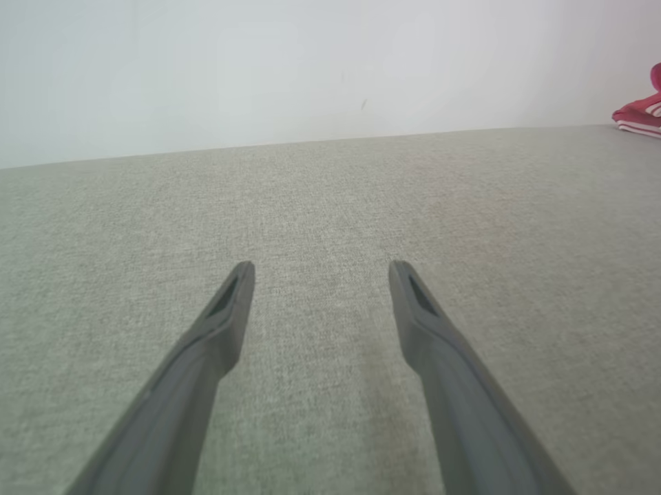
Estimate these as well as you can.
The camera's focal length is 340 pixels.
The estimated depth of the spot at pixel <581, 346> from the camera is 137 mm.
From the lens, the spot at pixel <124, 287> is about 154 mm away.
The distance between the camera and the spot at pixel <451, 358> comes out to 75 mm.
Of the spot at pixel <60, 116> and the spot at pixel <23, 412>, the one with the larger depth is the spot at pixel <60, 116>.
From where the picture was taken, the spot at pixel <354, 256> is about 176 mm away.
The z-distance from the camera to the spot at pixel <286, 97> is 477 mm.
